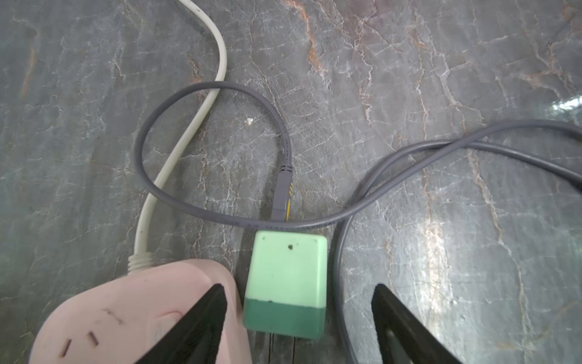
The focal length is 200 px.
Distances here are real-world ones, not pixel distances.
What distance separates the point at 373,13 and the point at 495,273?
8.07 inches

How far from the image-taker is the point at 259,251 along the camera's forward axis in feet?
0.35

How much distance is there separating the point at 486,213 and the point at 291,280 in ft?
0.42

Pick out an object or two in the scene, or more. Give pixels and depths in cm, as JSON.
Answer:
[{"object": "green charger", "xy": [286, 270], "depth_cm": 10.5}]

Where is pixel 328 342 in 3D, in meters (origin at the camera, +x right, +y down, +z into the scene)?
(0.018, 0.086, 0.115)

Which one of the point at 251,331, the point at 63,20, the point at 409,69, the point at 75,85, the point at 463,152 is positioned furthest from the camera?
the point at 63,20

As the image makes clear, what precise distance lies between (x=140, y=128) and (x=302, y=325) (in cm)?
18.0

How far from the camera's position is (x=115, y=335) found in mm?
95

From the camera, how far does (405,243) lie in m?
0.13

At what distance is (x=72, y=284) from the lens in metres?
0.13

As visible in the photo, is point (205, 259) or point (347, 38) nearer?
point (205, 259)

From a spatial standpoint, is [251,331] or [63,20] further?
[63,20]

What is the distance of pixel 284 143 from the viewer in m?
0.15

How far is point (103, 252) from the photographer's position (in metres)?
0.14

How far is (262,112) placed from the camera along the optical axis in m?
0.16

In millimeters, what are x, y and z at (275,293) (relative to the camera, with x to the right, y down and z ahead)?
(-10, 53, 102)

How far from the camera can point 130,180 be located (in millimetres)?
152

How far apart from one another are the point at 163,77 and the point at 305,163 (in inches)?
5.77
